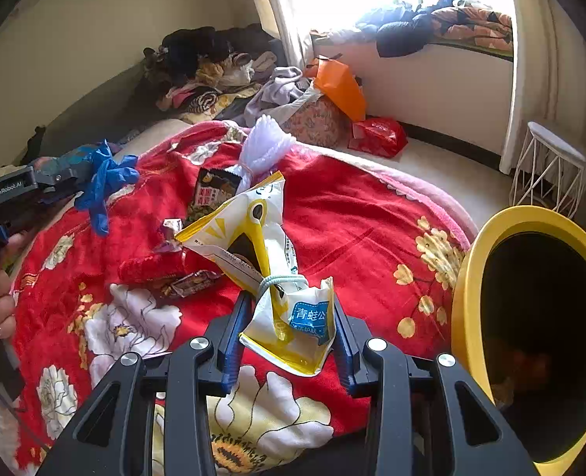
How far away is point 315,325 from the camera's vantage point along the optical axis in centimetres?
9.1

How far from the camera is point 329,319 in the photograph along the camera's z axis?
9.2 centimetres

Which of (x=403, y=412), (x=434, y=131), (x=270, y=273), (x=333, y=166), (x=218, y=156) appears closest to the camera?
(x=403, y=412)

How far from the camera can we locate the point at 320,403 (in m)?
0.13

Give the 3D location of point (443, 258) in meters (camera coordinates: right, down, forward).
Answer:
(0.139, 0.018, 0.190)

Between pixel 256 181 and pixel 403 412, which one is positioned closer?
pixel 403 412

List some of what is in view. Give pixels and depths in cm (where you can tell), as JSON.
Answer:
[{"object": "dark snack packet", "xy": [214, 190], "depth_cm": 23.8}, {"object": "red bag", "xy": [380, 136], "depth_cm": 120.8}, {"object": "yellow bin", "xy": [524, 334]}, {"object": "white foam net", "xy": [265, 144]}, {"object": "orange bag", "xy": [341, 87], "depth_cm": 117.1}, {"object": "white wire stool", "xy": [552, 169]}]

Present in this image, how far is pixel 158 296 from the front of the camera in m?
0.21

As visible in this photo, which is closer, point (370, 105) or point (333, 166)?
point (333, 166)

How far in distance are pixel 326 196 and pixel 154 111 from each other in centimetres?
205.7

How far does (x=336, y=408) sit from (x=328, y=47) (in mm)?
1864

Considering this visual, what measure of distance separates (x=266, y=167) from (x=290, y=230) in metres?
0.10

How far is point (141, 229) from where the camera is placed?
0.30 meters

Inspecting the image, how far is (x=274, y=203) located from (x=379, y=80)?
1548 mm

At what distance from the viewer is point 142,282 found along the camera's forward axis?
0.23 metres

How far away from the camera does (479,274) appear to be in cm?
13.7

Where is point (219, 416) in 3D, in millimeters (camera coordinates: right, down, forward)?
(-48, 118, 121)

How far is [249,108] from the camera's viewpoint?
129.7cm
